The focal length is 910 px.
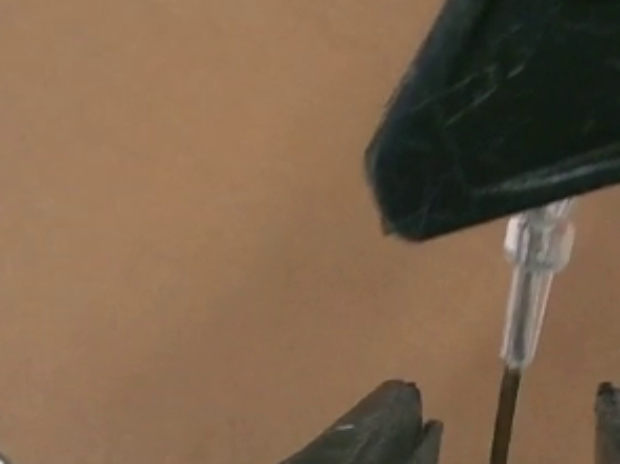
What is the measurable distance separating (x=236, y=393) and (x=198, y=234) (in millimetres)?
51

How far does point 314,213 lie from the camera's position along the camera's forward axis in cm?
29.3

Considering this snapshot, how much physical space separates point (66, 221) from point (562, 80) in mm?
215

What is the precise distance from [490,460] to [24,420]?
12.8cm

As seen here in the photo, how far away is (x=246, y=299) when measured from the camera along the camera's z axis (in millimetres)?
282

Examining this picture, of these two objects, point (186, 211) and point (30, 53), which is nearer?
point (186, 211)

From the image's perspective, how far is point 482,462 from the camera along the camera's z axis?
0.26 m

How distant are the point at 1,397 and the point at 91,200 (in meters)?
0.06

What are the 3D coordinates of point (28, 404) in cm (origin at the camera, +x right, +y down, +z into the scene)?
(-7.4, 4.8, 27.1)

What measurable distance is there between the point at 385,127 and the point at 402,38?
21.6 cm

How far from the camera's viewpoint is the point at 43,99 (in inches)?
12.27

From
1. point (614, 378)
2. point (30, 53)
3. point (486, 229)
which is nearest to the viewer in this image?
point (614, 378)

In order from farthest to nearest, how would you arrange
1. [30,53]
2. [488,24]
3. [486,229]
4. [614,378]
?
[30,53] > [486,229] > [614,378] > [488,24]

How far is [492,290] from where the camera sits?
0.919ft

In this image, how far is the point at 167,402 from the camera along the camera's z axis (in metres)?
0.27

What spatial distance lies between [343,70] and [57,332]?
0.12 m

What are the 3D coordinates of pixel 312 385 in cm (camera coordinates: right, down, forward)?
(0.1, 4.5, 27.0)

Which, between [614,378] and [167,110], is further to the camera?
[167,110]

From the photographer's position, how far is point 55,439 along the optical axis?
26.7 cm

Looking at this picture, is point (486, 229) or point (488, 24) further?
point (486, 229)

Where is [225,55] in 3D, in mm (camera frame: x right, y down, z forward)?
(-25, -57, 317)

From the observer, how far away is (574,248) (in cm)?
28.4

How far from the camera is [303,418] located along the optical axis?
26.6cm
